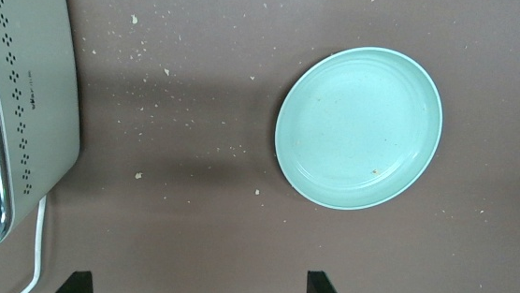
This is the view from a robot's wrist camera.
Given the gripper's current pointing direction, how far ahead of the fingertips is the toaster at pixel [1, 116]?
a. 9.4 cm
b. 4.5 cm
Answer:
a
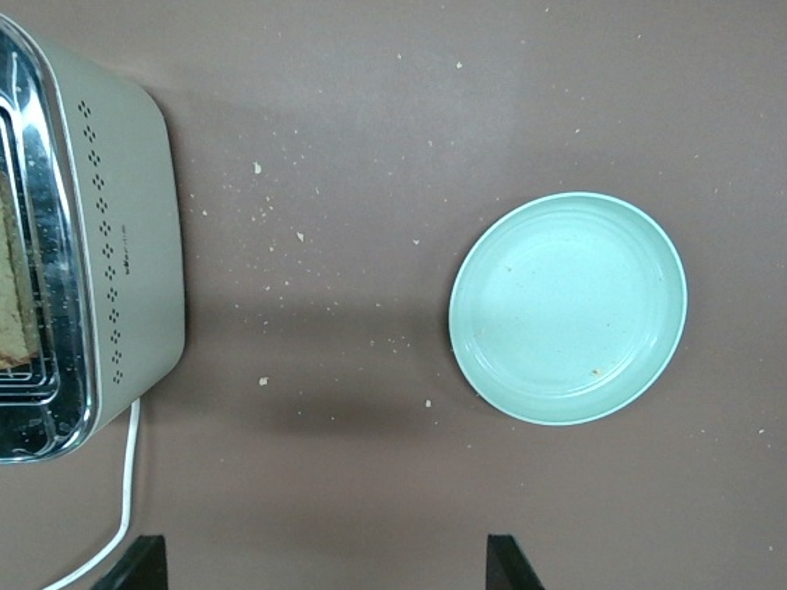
Given the gripper's current pointing direction, how far ahead of the fingertips is the toaster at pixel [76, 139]?
a. 14.0 cm
b. 8.5 cm
c. 5.2 cm
d. 23.0 cm
Answer:
a
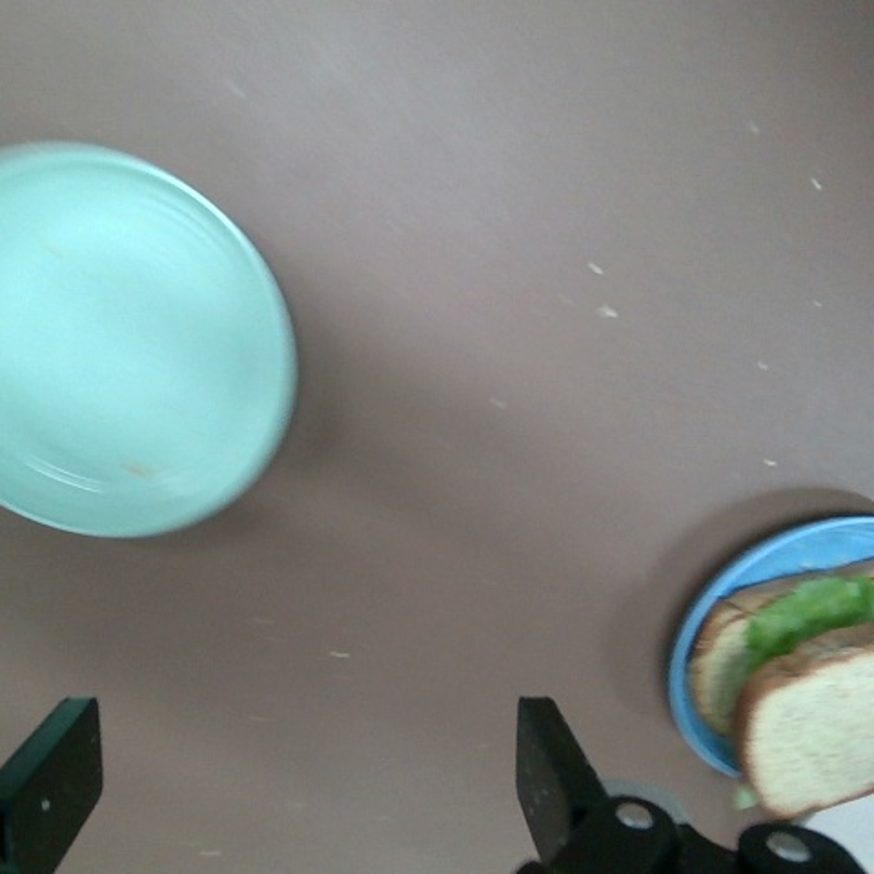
Given the gripper's current pointing direction, how far ahead of the fingertips is the bread slice at pixel [833, 718]?
a. 69.5 cm
b. 32.6 cm
c. 47.6 cm
d. 22.3 cm
Answer:
d
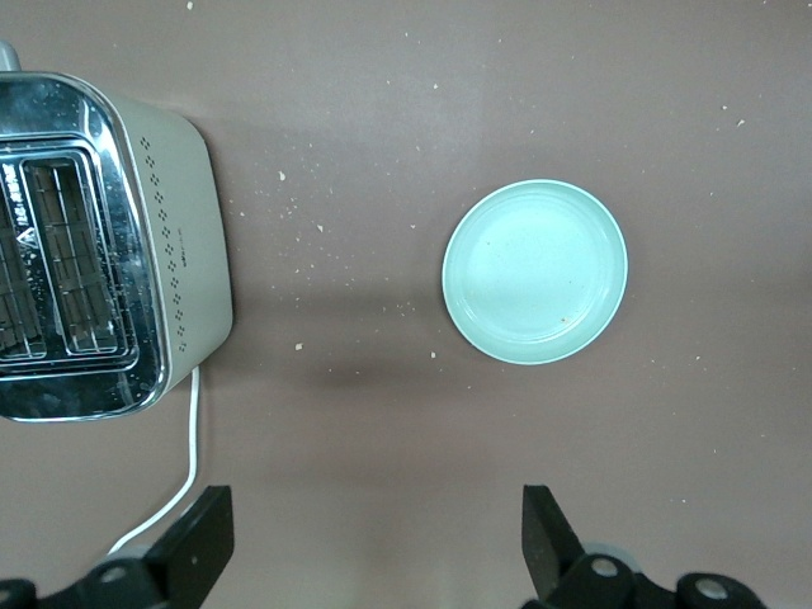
Given the gripper's current pointing direction, how far ahead of the fingertips is the toaster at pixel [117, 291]?
a. 19.0 cm
b. 11.7 cm
Answer:
a
